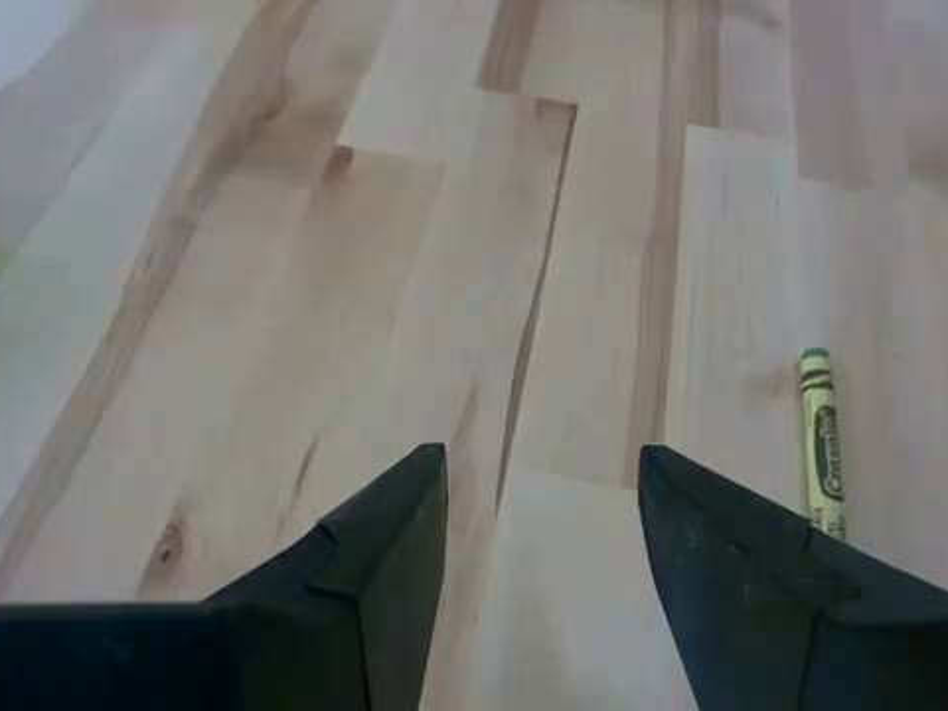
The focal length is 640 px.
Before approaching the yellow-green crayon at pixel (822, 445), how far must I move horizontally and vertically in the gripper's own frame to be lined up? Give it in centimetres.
Right 8.6 centimetres; down 3.0 centimetres.
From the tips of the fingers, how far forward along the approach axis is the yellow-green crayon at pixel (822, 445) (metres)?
Approx. 0.068 metres.
